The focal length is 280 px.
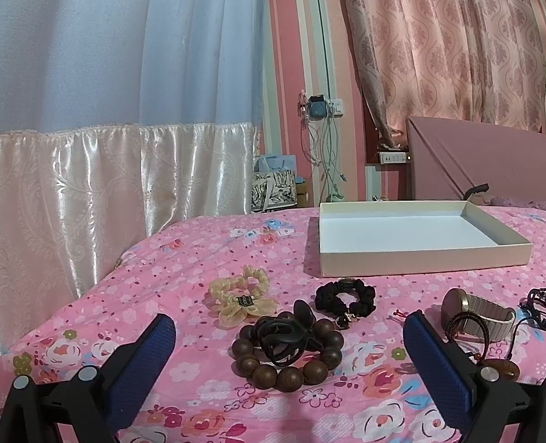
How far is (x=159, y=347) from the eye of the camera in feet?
0.292

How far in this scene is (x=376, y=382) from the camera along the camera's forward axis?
171mm

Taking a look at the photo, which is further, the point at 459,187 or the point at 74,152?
the point at 459,187

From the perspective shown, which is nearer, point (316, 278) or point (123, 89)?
point (316, 278)

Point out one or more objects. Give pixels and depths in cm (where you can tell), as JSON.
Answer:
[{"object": "empty white tray", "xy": [418, 263], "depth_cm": 30.7}, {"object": "black scrunchie", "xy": [346, 296]}, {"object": "white band", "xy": [480, 312]}, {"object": "brown wooden bead bracelet", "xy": [288, 368]}, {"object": "cream scrunchie", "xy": [241, 296], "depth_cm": 28.3}]

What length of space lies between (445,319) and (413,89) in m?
1.402

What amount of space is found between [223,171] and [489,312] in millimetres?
807

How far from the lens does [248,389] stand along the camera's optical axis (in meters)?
0.181

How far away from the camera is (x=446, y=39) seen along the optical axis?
3.468ft

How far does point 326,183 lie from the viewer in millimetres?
1456

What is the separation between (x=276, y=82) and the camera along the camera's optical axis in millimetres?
1339

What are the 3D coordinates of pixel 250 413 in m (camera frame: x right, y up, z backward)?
(-0.017, -0.132, -0.157)

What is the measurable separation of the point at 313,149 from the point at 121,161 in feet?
3.756

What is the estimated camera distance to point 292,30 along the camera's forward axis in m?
1.234

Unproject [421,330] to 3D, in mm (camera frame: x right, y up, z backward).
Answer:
(53, -39, -84)

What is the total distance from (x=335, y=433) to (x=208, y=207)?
2.501 feet

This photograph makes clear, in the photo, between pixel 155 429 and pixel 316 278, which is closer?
pixel 155 429

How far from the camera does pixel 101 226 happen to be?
0.402 meters
